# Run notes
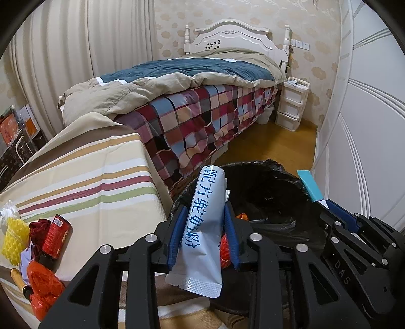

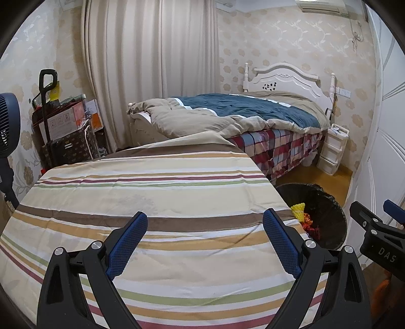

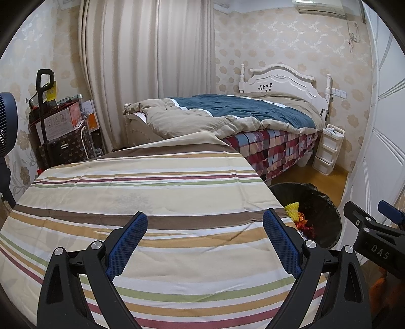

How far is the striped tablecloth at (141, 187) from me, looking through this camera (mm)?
326 millimeters
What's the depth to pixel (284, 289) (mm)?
138 millimeters
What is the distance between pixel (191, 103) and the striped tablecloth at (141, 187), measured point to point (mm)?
1021 millimeters
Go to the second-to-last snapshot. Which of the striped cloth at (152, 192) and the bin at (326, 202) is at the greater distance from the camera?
the bin
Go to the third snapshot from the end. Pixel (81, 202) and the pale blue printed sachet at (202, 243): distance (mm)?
168 millimeters
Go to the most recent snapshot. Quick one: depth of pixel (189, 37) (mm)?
1696 millimeters
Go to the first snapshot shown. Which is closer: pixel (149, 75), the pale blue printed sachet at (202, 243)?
the pale blue printed sachet at (202, 243)
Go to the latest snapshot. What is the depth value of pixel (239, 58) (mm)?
2191 millimeters
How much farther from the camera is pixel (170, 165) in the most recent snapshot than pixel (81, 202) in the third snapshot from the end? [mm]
258 millimeters
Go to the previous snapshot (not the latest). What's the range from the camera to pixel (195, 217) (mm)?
259 millimeters
